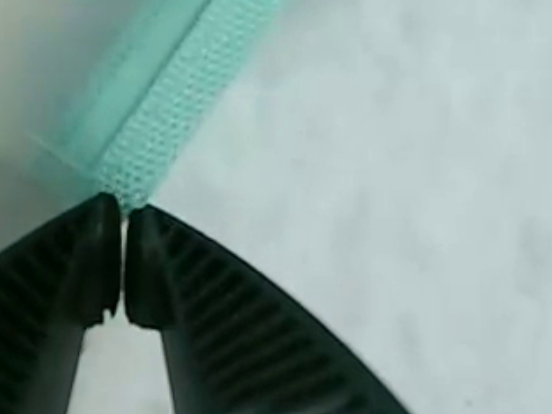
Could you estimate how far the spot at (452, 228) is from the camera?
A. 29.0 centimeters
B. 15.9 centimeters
B
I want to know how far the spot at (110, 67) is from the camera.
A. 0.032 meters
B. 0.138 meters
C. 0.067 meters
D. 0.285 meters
B
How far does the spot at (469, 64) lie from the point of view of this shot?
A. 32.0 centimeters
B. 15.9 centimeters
B
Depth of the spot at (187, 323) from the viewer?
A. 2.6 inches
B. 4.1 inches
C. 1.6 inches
B
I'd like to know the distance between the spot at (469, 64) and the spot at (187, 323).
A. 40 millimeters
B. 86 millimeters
B
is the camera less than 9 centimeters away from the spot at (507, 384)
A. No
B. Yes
A
